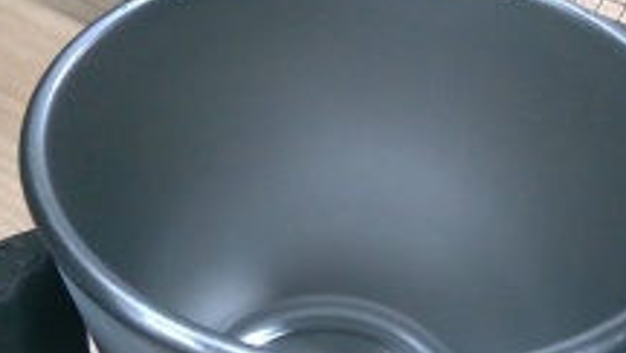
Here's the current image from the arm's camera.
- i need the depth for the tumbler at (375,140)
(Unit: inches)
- ~4.9 in
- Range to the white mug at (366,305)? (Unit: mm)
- ~142 mm
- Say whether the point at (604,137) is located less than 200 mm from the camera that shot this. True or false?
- true
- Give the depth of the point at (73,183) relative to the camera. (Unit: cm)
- ~8.1 cm
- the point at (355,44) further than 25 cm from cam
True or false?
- false
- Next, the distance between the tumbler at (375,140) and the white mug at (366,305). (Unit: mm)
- ~40 mm
